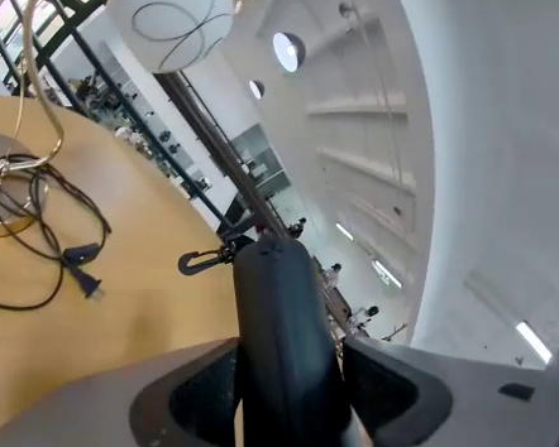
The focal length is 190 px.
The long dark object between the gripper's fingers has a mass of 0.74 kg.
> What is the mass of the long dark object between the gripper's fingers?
0.74 kg
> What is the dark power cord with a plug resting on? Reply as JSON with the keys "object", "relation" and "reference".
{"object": "dark power cord", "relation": "on", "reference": "tan table"}
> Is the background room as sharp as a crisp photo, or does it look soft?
The background looks soft and somewhat blurry.
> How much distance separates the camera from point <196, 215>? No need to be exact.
731 mm
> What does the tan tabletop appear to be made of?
It appears to be wood or a wood-like laminate.
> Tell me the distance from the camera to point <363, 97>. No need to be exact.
3221 mm
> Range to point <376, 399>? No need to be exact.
61 mm
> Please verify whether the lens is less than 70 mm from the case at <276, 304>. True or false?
false
